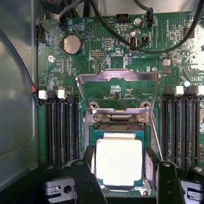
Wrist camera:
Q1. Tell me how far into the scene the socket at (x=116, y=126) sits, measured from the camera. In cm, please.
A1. ~17cm

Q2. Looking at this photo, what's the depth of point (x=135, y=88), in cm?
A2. ~18cm

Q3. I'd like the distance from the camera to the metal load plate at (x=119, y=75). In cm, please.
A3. ~12cm

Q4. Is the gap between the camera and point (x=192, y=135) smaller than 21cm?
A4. yes

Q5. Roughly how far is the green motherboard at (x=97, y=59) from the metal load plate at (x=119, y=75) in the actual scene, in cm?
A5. ~7cm

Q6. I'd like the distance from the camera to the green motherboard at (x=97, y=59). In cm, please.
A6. ~18cm

